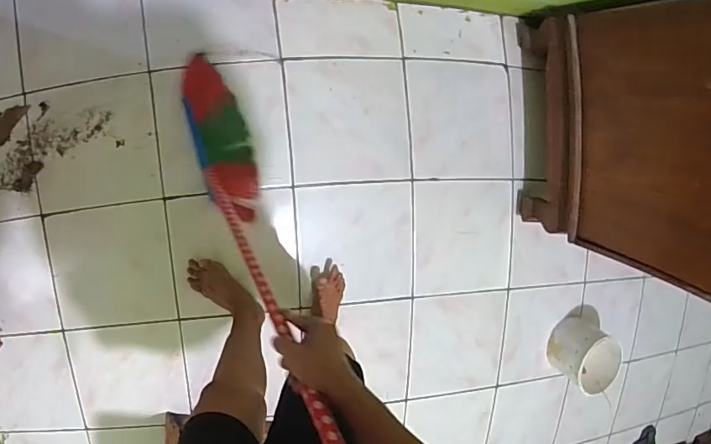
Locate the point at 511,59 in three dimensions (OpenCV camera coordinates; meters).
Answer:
(0.439, -0.439, 1.302)

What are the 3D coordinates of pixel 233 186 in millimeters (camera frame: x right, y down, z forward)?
(-269, -80, 1130)

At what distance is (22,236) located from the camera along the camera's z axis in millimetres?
1035

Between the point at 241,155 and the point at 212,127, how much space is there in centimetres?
9.3

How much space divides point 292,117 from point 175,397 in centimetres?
76.0

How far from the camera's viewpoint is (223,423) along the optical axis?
0.702 m

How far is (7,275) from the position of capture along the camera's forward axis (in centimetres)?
103.8

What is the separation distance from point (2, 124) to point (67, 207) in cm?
25.7

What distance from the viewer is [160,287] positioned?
114.4cm

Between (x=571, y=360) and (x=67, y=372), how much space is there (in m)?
1.409

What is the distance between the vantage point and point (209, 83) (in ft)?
3.570

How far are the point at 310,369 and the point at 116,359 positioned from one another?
0.842m

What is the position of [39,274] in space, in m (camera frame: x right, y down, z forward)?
(-0.749, 0.109, 1.065)

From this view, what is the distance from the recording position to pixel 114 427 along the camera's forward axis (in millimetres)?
1181

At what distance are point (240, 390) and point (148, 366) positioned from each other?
0.483 m

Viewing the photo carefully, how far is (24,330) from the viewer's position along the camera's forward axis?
1064 mm

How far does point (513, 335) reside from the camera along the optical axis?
1.444 meters

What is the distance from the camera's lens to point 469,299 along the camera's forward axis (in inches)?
54.83
